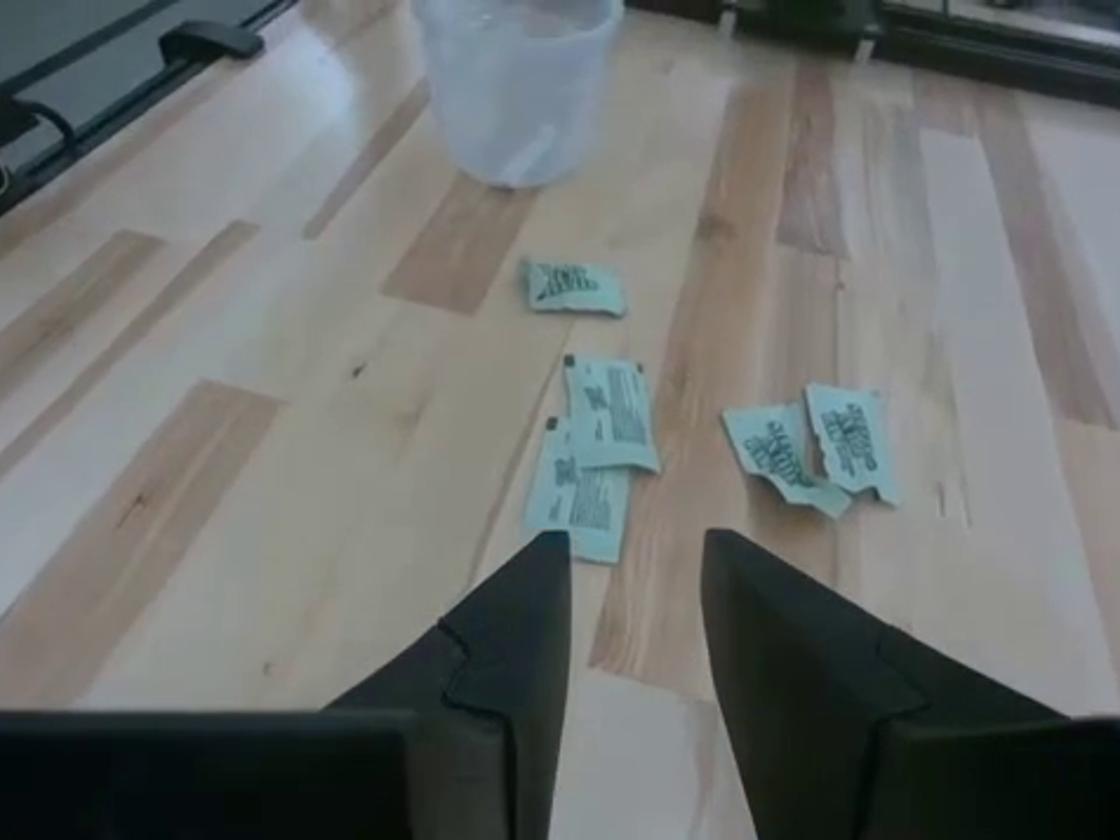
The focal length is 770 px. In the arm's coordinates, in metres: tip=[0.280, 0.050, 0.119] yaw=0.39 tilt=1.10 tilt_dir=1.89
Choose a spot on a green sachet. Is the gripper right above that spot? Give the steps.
Green sachet: at (580, 497)
Where the gripper would land: (540, 827)
Error right in the image ≈ 0.011 m
Error up in the image ≈ 0.112 m
Image right, in the arm's axes = (cos(yaw), sin(yaw)) = (cos(0.39), sin(0.39)) = (0.925, 0.380)
Image up, in the arm's axes = (-sin(yaw), cos(yaw)) = (-0.380, 0.925)
Move = error right * image right + error up * image up = 0.011 * (0.925, 0.380) + 0.112 * (-0.380, 0.925) = (-0.032, 0.108) m
New position = tip + move = (0.280, 0.050) + (-0.032, 0.108) = (0.248, 0.158) m
Distance to move = sqrt((-0.032)^2 + 0.108^2) = 0.113 m
Lined up (within 0.02 m)? 0.113 >= 0.02, so no
